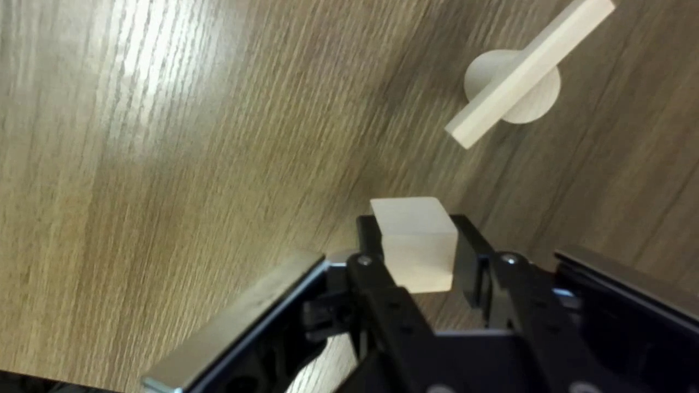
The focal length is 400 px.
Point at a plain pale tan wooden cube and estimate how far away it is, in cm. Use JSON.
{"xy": [416, 245], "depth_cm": 15.3}
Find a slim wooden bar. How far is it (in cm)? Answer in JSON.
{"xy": [528, 69], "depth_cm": 14.4}
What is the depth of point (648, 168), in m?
0.211
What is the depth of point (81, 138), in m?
0.187
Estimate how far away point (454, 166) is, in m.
0.204
